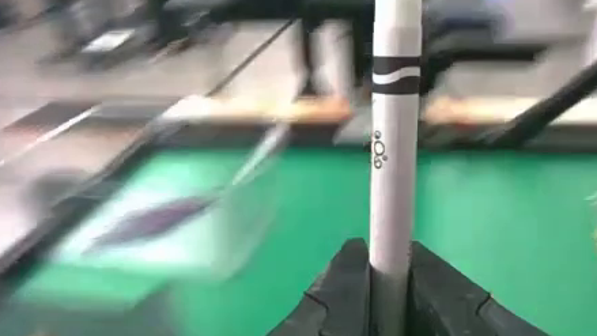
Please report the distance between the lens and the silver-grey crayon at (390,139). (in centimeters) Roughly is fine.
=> About 8 centimeters from the camera.
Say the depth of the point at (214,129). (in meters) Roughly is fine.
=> Its depth is about 0.66 meters.
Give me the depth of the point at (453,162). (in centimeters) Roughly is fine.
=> Approximately 54 centimeters.
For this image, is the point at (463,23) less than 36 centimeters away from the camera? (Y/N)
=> N
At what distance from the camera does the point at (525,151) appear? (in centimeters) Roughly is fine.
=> 54 centimeters or so.
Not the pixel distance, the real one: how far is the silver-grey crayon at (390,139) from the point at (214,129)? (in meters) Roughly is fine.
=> The distance is about 0.60 meters.
